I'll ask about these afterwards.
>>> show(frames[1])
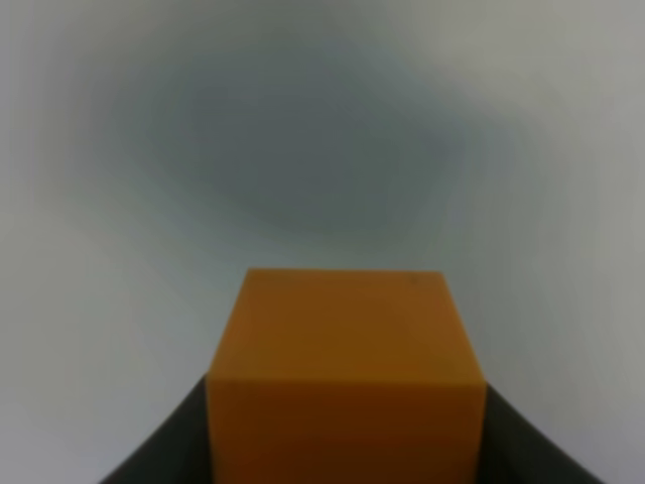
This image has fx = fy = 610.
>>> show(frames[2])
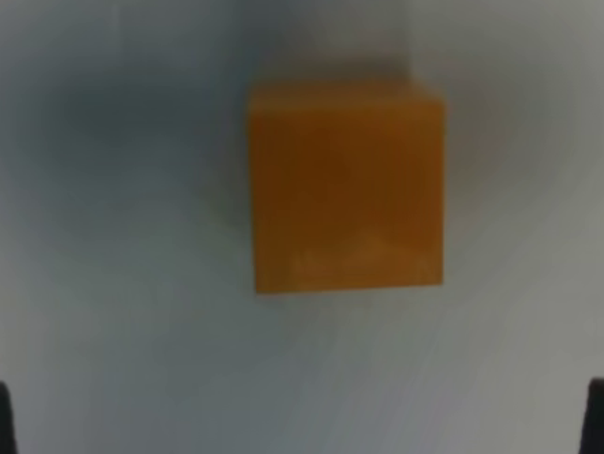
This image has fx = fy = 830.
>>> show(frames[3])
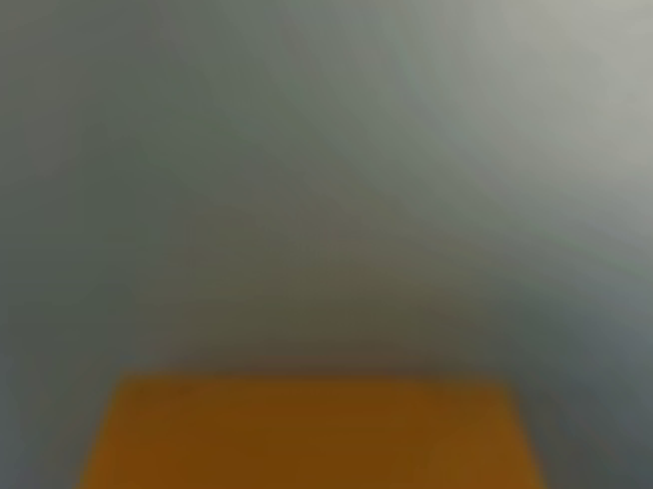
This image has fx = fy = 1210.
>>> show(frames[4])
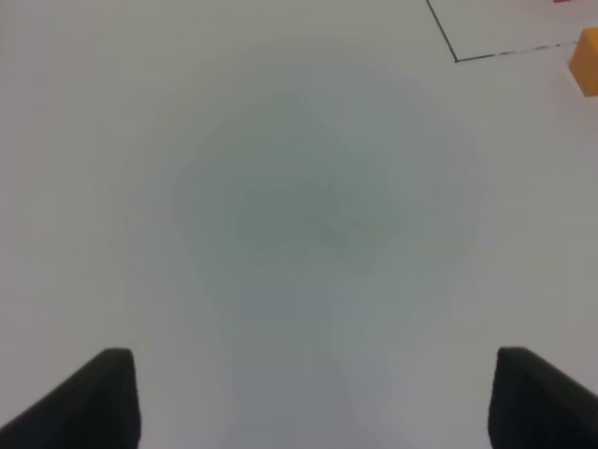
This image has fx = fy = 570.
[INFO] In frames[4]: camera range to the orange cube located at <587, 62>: 48 cm
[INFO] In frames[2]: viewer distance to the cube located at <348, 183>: 18 cm
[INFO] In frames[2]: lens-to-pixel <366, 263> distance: 19 cm
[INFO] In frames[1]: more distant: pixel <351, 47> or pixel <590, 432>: pixel <590, 432>
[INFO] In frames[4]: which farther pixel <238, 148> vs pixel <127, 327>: pixel <238, 148>
